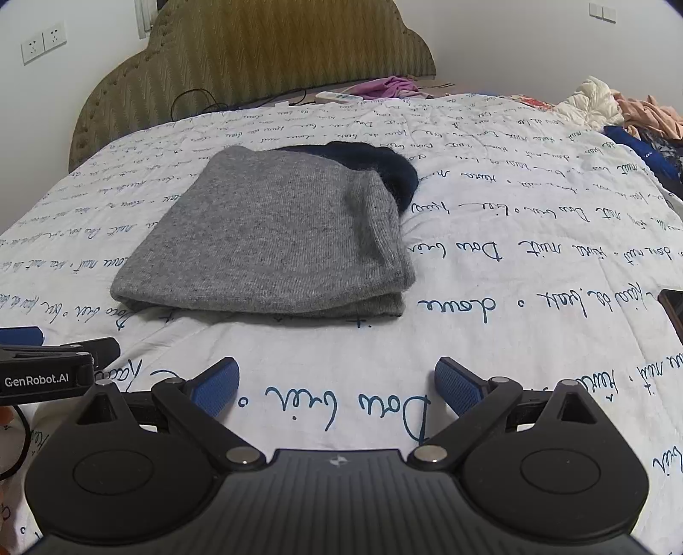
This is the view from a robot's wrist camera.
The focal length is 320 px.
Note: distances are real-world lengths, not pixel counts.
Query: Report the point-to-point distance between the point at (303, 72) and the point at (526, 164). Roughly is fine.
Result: Roughly 119 cm.
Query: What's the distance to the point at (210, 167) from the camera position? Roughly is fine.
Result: Approximately 28 cm.
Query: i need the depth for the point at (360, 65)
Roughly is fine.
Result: It's about 135 cm away.
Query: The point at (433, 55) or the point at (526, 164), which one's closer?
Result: The point at (526, 164).
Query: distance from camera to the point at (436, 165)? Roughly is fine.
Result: Depth: 35 cm.
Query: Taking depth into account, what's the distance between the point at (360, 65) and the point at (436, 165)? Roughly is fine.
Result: About 140 cm.
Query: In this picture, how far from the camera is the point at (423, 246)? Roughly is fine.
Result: I'd estimate 24 cm.
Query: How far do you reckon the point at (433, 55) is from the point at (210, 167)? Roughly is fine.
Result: About 217 cm.
